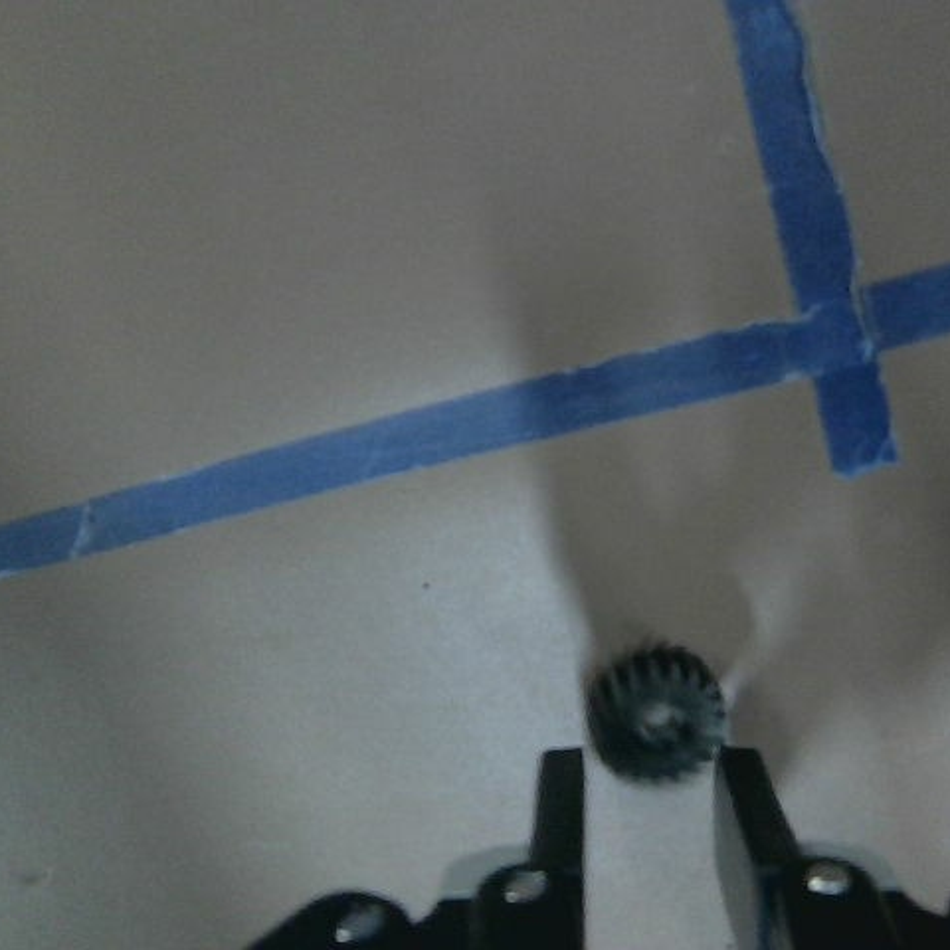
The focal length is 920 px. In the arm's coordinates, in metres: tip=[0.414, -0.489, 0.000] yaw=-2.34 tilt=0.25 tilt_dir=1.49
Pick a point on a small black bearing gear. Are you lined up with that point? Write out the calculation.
Small black bearing gear: at (654, 717)
Going straight down, the gripper lands at: (655, 802)
Offset right in the picture: about 0.000 m
Offset up in the picture: about 0.020 m
Picture right, in the arm's axes = (cos(yaw), sin(yaw)) = (cos(-2.34), sin(-2.34)) = (-0.696, -0.718)
Picture up, in the arm's axes = (-sin(yaw), cos(yaw)) = (0.718, -0.696)
Move = offset right * picture right + offset up * picture up = 0.000 * (-0.696, -0.718) + 0.020 * (0.718, -0.696) = (0.014, -0.014) m
Goal = tip + move = (0.414, -0.489) + (0.014, -0.014) = (0.428, -0.503) m
Length of the move = sqrt(0.014^2 + (-0.014)^2) = 0.01980 m
Lined up (within 0.02 m)? 0.01980 < 0.02, so yes
